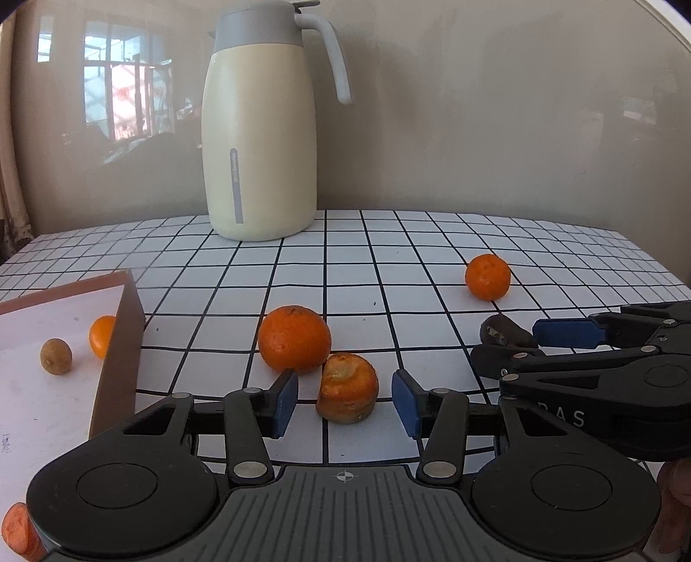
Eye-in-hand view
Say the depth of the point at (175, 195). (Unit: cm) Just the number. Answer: 43.9
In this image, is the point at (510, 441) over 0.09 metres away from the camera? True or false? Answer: False.
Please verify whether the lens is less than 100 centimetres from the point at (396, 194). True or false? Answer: True.
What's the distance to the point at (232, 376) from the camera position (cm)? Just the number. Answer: 18.5
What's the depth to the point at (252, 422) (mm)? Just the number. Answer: 80
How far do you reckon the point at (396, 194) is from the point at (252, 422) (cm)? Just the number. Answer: 43.5
